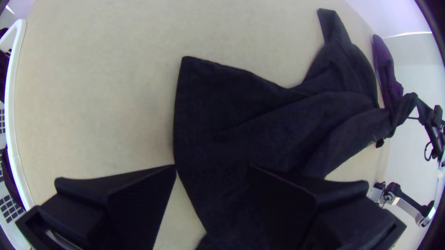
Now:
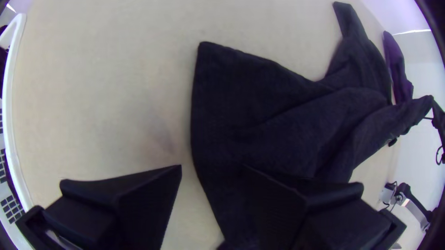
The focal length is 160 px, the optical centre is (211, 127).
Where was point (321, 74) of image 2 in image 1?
[299, 80]
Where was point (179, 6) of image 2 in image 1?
[166, 20]
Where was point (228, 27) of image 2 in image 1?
[210, 40]
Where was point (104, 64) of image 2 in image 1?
[99, 73]
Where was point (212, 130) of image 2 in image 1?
[193, 133]
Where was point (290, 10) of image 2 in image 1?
[271, 20]
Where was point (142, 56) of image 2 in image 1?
[133, 67]
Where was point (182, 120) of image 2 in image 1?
[167, 124]
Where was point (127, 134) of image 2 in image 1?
[119, 136]
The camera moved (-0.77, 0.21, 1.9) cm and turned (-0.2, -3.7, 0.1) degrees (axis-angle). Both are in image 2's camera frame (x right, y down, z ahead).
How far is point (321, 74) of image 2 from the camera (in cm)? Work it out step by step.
Same point in image 1: (299, 80)
Lens distortion: too large to triangulate
Depth: about 15.2 cm
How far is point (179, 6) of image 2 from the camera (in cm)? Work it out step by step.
Same point in image 1: (166, 20)
Lens distortion: too large to triangulate
Depth: about 11.2 cm
